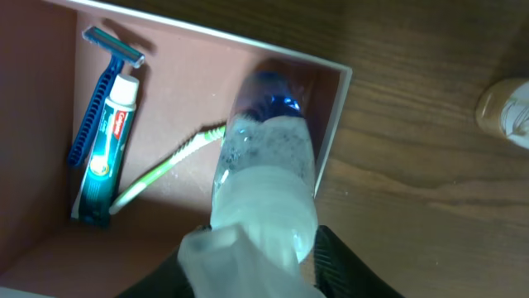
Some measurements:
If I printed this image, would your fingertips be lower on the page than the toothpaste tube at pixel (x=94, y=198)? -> Yes.
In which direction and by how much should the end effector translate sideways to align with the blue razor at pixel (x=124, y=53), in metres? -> For the fingers to line up with the blue razor at pixel (x=124, y=53), the hand should shift 0.099 metres to the left.
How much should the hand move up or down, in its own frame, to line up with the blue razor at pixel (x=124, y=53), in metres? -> The up/down offset of the blue razor at pixel (x=124, y=53) from the tool axis, in the gripper frame, is 0.053 metres up.
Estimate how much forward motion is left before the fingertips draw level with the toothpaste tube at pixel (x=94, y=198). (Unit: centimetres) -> The fingertips would draw level with the toothpaste tube at pixel (x=94, y=198) after a forward move of 11.8 centimetres.
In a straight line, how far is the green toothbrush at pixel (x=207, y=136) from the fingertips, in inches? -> From the end effector fingertips to the green toothbrush at pixel (x=207, y=136) it is 5.6 inches.
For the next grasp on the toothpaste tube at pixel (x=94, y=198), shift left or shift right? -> Measured against the claw, the toothpaste tube at pixel (x=94, y=198) lies left.
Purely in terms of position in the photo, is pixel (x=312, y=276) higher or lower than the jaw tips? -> In the photo, pixel (x=312, y=276) appears lower than the jaw tips.
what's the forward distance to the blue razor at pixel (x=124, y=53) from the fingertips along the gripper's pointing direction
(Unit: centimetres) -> The approach depth from the fingertips to the blue razor at pixel (x=124, y=53) is about 12.9 centimetres.
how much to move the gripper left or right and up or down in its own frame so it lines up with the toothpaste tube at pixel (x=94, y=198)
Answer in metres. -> The in-plane displacement from the gripper axis to the toothpaste tube at pixel (x=94, y=198) amounts to 0.145 metres to the left and 0.064 metres down.
